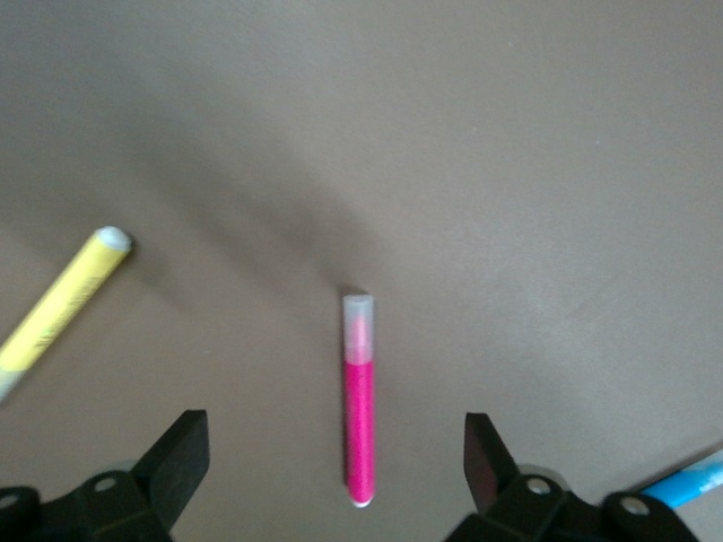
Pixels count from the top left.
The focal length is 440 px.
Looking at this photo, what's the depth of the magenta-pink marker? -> Roughly 24.5 cm from the viewpoint.
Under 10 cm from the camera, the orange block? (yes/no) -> I can't spot any orange block.
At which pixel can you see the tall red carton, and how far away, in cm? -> I can't answer that: there isn't a tall red carton in the photo.
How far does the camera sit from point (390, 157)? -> Its depth is about 21.1 cm.
